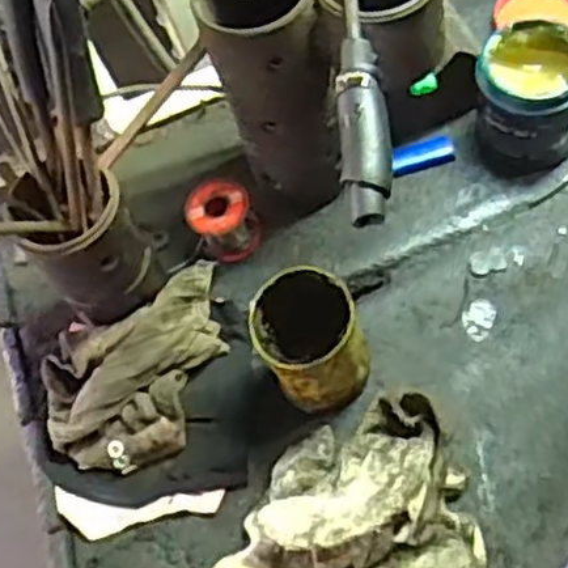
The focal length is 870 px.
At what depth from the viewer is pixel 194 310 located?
0.73 meters

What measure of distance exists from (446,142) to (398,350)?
0.669ft

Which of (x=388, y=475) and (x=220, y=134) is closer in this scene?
(x=388, y=475)

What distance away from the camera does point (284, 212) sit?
787 millimetres

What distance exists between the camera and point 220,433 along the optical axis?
0.71 metres

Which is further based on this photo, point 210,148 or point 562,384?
point 210,148

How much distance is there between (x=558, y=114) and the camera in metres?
0.68

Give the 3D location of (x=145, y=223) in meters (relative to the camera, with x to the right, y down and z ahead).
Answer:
(-0.127, -0.057, 0.806)

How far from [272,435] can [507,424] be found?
183 millimetres

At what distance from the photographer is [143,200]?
817 mm

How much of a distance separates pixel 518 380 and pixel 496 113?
218mm

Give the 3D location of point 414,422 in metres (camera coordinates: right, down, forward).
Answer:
(0.096, 0.100, 0.652)

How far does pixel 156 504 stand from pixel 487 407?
26.6 centimetres

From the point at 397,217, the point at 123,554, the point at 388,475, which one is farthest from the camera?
the point at 397,217

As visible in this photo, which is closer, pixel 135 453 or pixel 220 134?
pixel 135 453

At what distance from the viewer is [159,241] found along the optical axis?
798 millimetres

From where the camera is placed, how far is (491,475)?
26.29 inches

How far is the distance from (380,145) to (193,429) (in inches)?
12.24

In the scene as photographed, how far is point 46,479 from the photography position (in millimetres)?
708

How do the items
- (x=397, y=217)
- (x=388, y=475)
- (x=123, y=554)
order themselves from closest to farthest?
(x=388, y=475) → (x=123, y=554) → (x=397, y=217)

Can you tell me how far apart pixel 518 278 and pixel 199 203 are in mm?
277

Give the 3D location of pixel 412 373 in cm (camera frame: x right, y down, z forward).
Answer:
(10.4, 7.1, 70.9)

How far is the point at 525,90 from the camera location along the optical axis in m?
0.71
